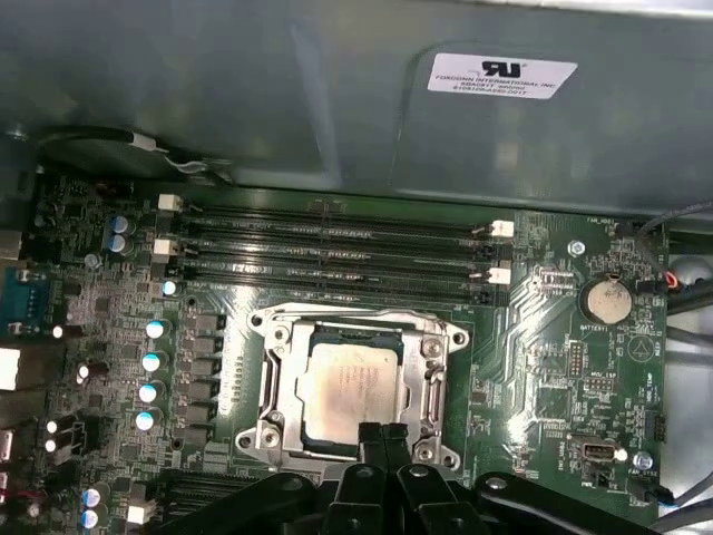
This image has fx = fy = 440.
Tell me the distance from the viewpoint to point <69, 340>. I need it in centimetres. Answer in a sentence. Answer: Point <69, 340> appears at a camera distance of 20.7 cm.
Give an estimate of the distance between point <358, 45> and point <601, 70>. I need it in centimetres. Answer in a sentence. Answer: A straight line from point <358, 45> to point <601, 70> would be 5.2 cm long.
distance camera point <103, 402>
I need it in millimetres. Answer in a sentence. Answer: The range from the camera to point <103, 402> is 205 mm.
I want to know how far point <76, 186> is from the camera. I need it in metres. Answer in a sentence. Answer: Measured from the camera, point <76, 186> is 0.213 m away.
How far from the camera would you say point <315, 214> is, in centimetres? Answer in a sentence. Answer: The camera is separated from point <315, 214> by 20.8 cm.
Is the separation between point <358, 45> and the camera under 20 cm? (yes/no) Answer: yes
